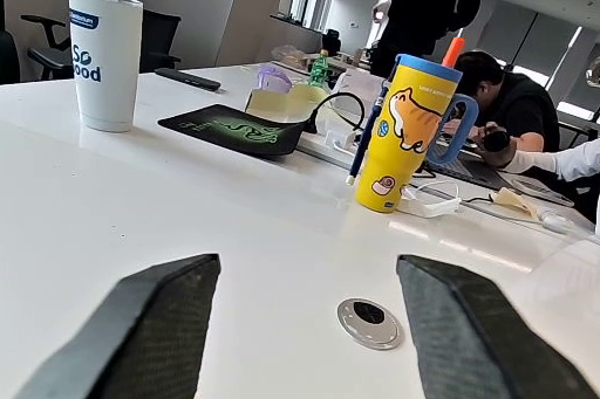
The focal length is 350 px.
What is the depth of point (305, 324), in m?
0.280
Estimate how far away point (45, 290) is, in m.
0.238
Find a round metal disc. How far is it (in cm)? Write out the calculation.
Pixel: (368, 323)
Endpoints: (339, 307), (399, 341)
Size in pixels = √((399 − 339)² + (341 − 307)²) = 69 px
Actual size ≈ 5.6 cm
Distance = focal length × actual size / size in pixels = 350 × 5.6 / 69 = 28.4 cm
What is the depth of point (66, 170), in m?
0.380
